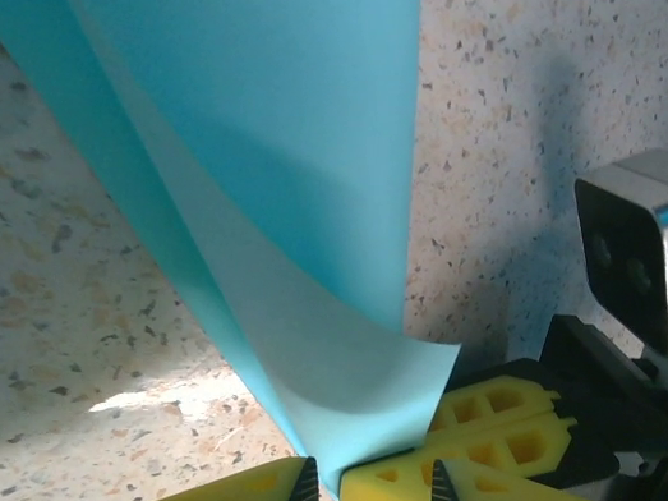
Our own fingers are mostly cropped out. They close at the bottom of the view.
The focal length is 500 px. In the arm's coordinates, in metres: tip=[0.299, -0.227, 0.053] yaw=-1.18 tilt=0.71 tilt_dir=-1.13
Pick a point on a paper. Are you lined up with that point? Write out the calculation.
Paper: at (351, 389)
Where the gripper would land if lowered vertically: (277, 395)
Gap right in the picture ≈ 0.017 m
Gap up in the picture ≈ -0.003 m
Picture right, in the arm's axes = (cos(yaw), sin(yaw)) = (cos(-1.18), sin(-1.18)) = (0.381, -0.925)
Picture up, in the arm's axes = (-sin(yaw), cos(yaw)) = (0.925, 0.381)
Move = gap right × picture right + gap up × picture up = 0.017 × (0.381, -0.925) + (-0.003) × (0.925, 0.381) = (0.004, -0.017) m
New position = tip + move = (0.299, -0.227) + (0.004, -0.017) = (0.303, -0.244) m
Distance to move = √(0.004² + (-0.017)²) = 0.017 m
Lined up (within 0.02 m)? 0.017 < 0.02, so yes
